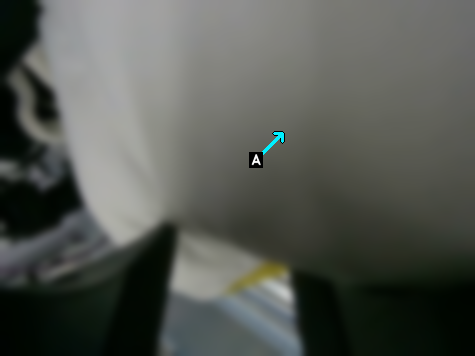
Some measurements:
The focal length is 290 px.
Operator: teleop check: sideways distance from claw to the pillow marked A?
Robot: 1.6 centimeters to the right
